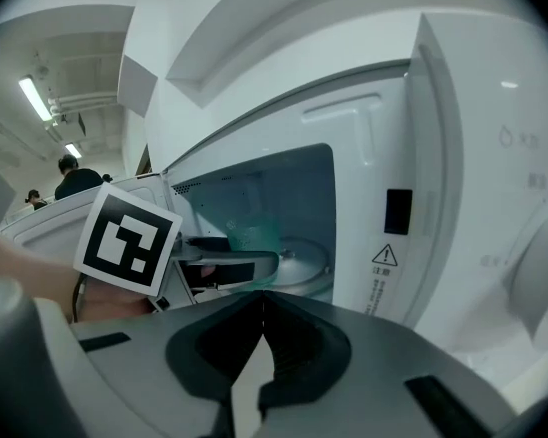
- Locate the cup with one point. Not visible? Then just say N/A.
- (252, 231)
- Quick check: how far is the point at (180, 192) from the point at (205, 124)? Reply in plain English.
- Going straight from the point at (180, 192) to the point at (205, 124) covers 50.3 centimeters.
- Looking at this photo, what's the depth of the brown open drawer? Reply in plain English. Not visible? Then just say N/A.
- N/A
